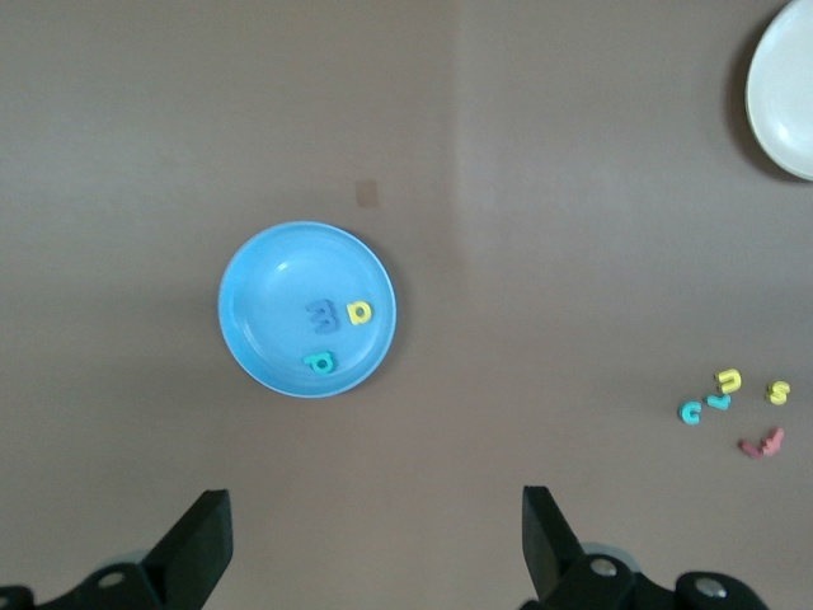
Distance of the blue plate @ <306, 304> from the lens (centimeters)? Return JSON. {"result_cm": 56.8}
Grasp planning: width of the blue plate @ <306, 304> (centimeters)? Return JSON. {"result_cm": 19.8}
